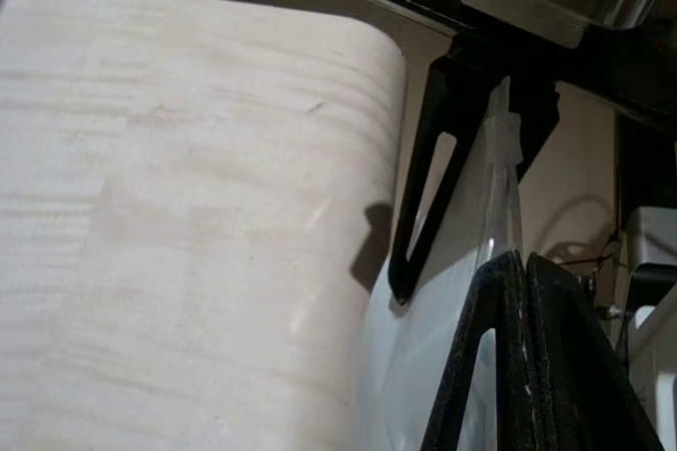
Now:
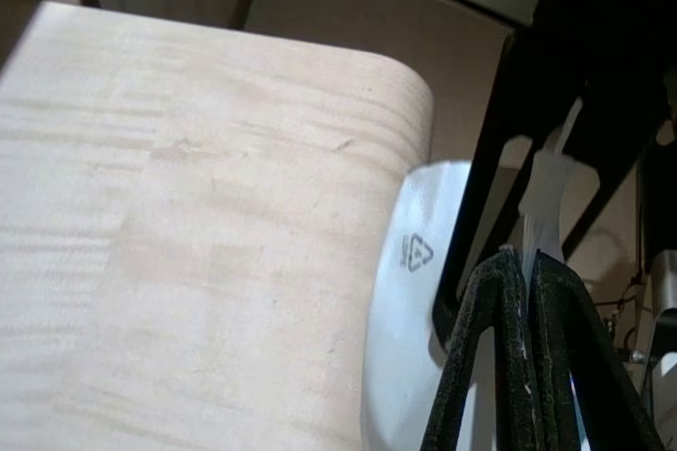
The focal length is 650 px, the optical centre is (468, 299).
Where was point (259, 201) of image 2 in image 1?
[234, 163]
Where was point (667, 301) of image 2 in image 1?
[641, 256]
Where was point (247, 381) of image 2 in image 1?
[226, 334]
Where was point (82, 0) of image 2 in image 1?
out of view
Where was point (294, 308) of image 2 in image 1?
[269, 265]
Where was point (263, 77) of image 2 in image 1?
[235, 43]
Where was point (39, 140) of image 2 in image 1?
[19, 109]
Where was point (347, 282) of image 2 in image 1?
[321, 240]
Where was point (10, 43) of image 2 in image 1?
out of view
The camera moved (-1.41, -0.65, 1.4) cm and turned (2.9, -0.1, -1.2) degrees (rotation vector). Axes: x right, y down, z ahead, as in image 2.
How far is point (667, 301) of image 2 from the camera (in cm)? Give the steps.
Same point in image 1: (641, 256)
Lens distortion: small
Corrected for the turn = (641, 256) rotated by (-2.9, 0.1, 1.2) degrees = (642, 293)
Shift in x = 642 - 667 = -25 px
Pixels from centre = 642 - 468 = 174 px
Depth = (focal length × move right - pixels from centre × move ahead) / shift = (650 × (-1.41) - 174 × 1.4) / (-25) = (-916.5 - 243.6) / (-25) = -1160.1 / (-25) = 46.4 cm
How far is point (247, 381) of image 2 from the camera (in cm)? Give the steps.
Same point in image 1: (226, 334)
Lens distortion: small
Corrected for the turn = (226, 334) rotated by (-2.9, 0.1, 1.2) degrees = (225, 362)
Shift in x = 225 - 247 = -22 px
Pixels from centre = 225 - 468 = -243 px
Depth = (focal length × move right - pixels from centre × move ahead) / shift = (650 × (-1.41) - (-243) × 1.4) / (-22) = (-916.5 - (-340.2)) / (-22) = -576.3 / (-22) = 26.2 cm
